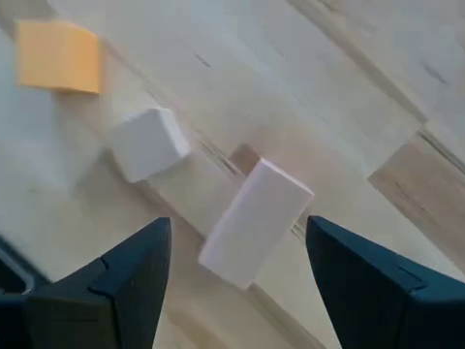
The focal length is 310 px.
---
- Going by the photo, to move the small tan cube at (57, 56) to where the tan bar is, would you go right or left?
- Right
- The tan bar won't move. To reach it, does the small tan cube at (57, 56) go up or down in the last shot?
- Down
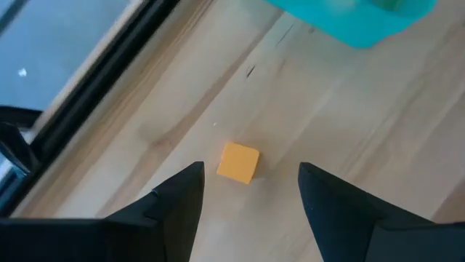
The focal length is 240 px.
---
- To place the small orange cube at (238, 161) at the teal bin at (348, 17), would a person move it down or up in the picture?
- Up
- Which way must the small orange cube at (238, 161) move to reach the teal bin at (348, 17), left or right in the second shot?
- Right
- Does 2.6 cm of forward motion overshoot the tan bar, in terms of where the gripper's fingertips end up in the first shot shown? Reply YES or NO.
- NO
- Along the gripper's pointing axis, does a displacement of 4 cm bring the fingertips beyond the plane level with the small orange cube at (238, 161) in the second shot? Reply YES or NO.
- NO
